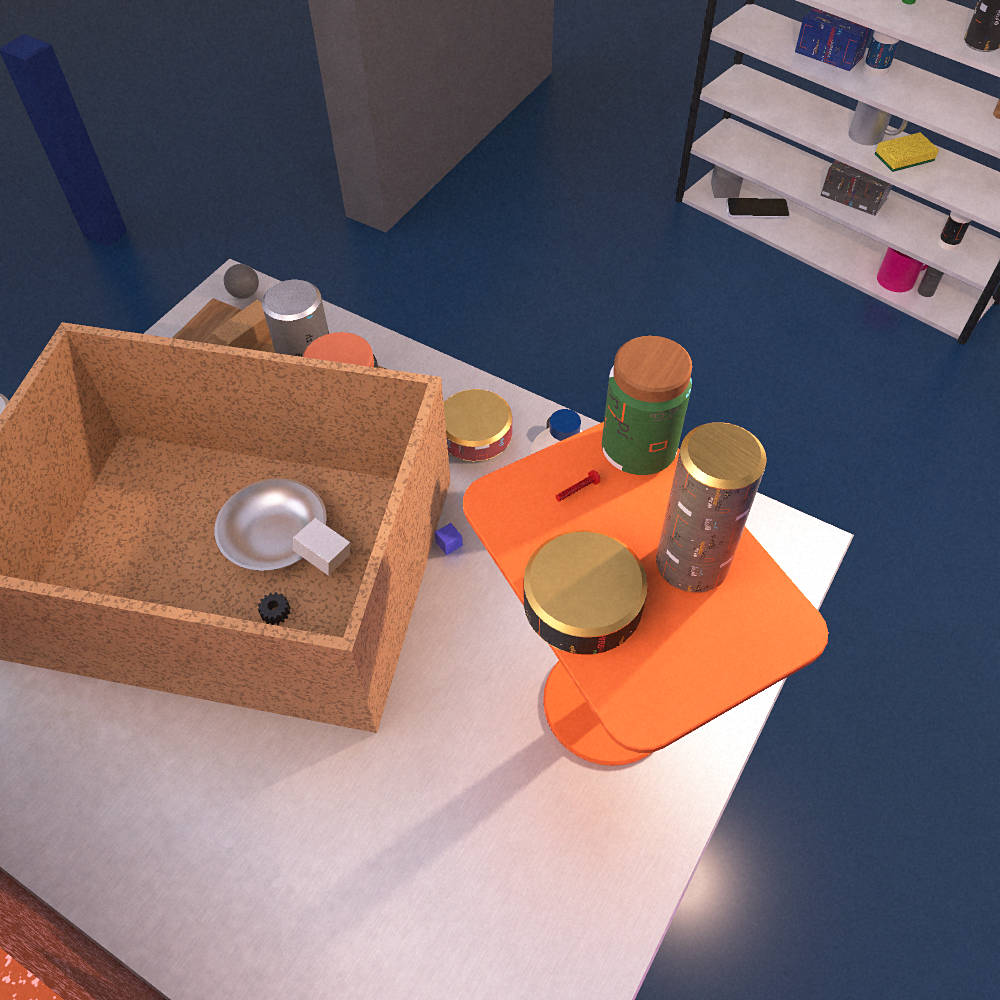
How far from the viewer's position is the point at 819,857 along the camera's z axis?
147.0 cm

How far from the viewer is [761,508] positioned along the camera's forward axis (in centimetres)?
103.8

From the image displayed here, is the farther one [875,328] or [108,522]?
[875,328]

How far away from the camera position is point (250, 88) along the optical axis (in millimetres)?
2722

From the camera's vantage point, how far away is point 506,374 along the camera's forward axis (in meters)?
2.07

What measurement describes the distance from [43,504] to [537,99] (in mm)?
2116

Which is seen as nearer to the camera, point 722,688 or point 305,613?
point 722,688

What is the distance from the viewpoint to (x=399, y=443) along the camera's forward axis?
3.310 feet

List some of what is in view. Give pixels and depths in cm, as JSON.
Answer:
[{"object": "can", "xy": [477, 424], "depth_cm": 106.6}, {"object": "cube", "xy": [448, 538], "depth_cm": 99.5}]

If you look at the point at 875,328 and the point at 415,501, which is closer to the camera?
the point at 415,501

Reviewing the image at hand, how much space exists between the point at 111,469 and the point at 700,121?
2.07 metres

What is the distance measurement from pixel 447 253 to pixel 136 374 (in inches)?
55.02

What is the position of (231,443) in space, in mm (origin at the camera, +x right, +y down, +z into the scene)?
(-303, -64, 1073)

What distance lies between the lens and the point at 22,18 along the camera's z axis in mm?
2964

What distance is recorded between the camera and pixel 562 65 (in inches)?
109.12

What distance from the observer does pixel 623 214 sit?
2375mm

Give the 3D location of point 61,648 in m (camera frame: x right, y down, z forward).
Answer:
(-0.406, 0.138, 0.882)

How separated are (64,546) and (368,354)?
1.259 feet
